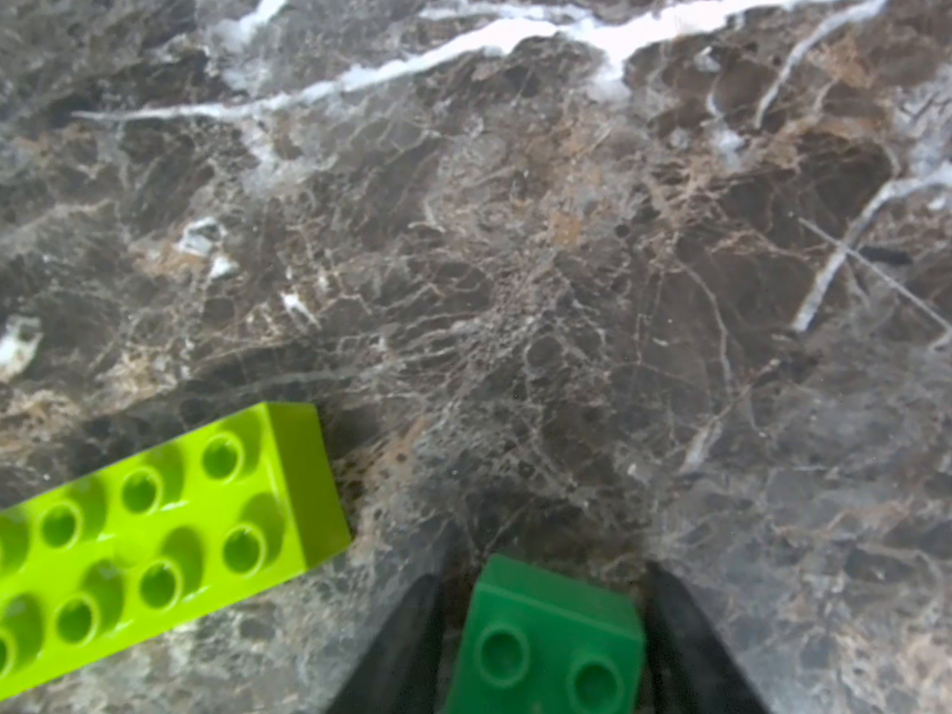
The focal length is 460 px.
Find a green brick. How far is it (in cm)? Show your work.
Position in the image: (551, 647)
Opposite edges: (460, 639), (639, 689)
Apparent size = √((639 - 460)² + (689 - 639)²) = 186 px
Actual size ≈ 3.2 cm
Distance from the camera = focal length · actual size / apparent size = 460 · 3.2 / 186 = 7.9 cm
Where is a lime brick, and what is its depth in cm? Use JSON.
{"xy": [150, 546], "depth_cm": 8.9}
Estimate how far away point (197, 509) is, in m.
0.090
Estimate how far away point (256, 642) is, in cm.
10.3
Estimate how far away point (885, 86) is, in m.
0.116
